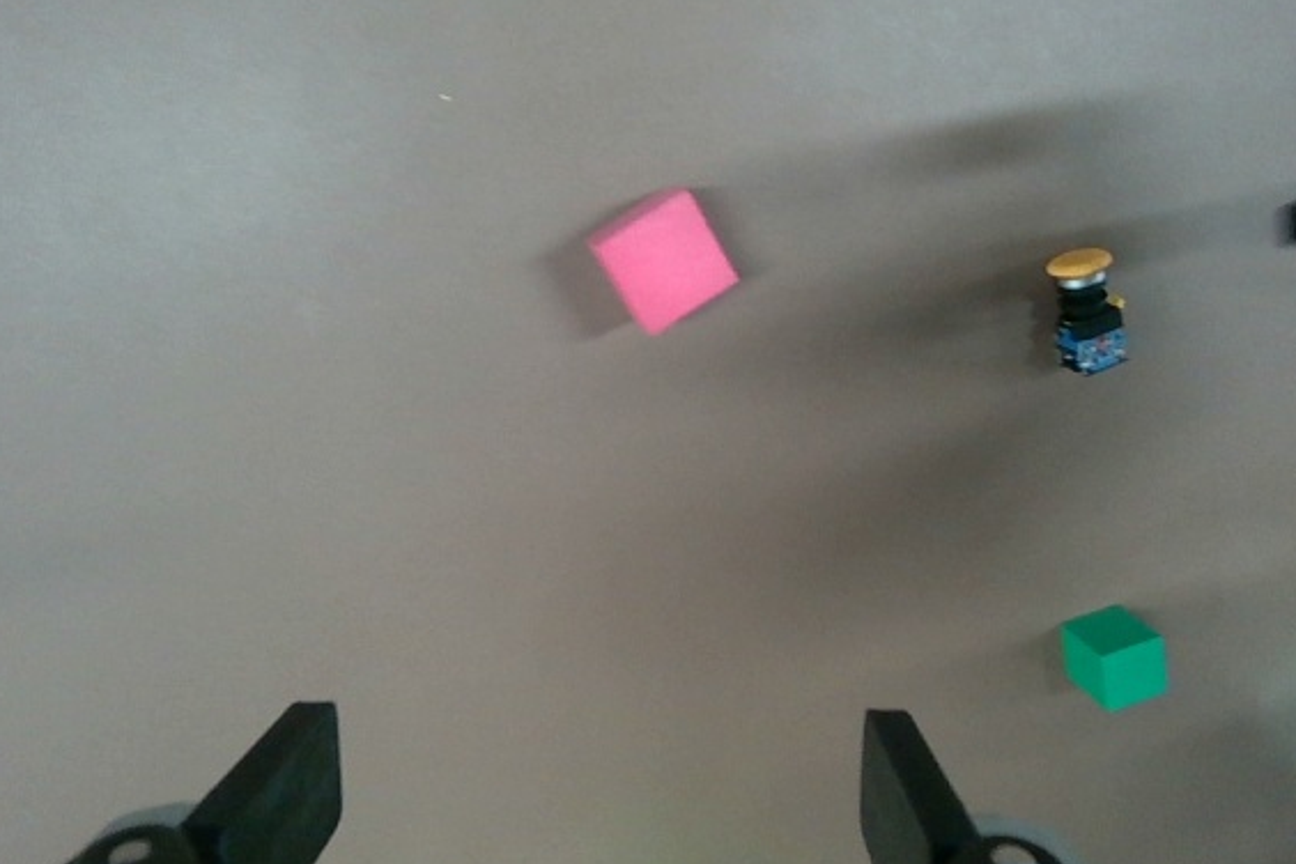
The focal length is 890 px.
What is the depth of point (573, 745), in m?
0.638
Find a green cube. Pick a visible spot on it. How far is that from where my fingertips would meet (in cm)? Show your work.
Where the fingertips would meet: pixel (601, 760), depth: about 16.4 cm
Green cube: pixel (1113, 649), depth: about 63.7 cm
Forward = object depth - fingertip depth = 63.7 - 16.4 = 47.3 cm
Right of the fingertips: about 33.9 cm
Down from the fingertips: about 10.0 cm
Straight-line distance = sqrt(forward^2 + right^2 + down^2) = sqrt(47.3^2 + 33.9^2 + 10.0^2) = 59.0 cm
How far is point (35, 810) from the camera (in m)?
0.585
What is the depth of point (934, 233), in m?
0.578
